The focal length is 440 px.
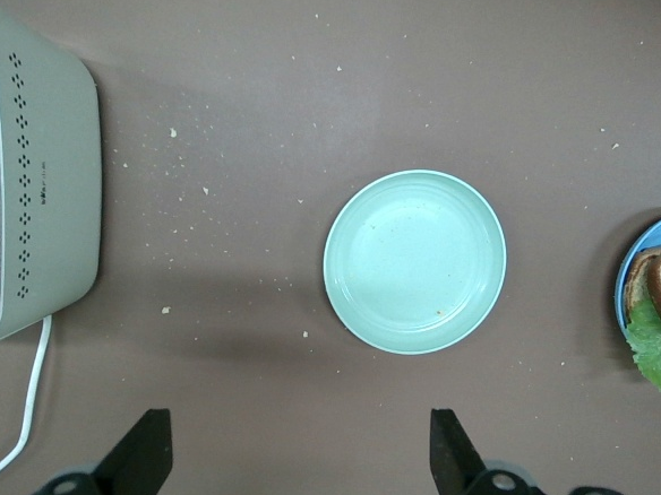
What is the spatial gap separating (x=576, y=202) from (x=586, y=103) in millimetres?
111

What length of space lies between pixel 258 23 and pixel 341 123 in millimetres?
128

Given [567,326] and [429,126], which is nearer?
[429,126]

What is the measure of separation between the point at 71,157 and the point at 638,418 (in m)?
0.70

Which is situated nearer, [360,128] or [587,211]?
[360,128]

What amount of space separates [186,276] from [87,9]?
276 mm

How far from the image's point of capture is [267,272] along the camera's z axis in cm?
47.3

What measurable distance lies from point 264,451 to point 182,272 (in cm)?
22.6

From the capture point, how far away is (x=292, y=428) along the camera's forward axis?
19.68 inches

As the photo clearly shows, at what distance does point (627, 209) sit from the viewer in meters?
0.51

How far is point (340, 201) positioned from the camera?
1.548ft

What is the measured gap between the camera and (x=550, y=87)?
480 mm

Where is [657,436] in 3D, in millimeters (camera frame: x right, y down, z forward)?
(419, 244, 557)

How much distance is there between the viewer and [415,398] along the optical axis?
51.2cm

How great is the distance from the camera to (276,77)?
1.470 ft

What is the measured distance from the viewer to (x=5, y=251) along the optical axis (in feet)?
0.93

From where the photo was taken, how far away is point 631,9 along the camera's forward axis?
478mm

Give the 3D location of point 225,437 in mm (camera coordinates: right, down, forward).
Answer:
(-119, 217, 493)

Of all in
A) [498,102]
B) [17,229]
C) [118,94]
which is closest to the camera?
[17,229]

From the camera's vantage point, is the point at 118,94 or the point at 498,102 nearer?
the point at 118,94

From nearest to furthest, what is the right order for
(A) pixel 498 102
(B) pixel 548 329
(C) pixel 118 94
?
(C) pixel 118 94
(A) pixel 498 102
(B) pixel 548 329

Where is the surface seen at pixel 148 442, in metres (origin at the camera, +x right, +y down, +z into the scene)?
(-0.055, 0.059, 0.131)

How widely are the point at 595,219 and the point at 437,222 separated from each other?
0.19 metres
